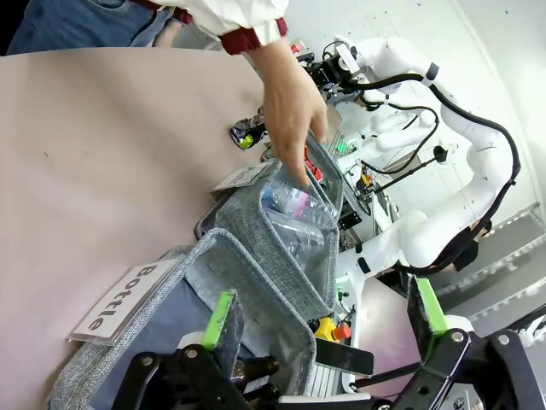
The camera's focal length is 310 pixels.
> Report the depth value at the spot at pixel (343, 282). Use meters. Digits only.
0.944
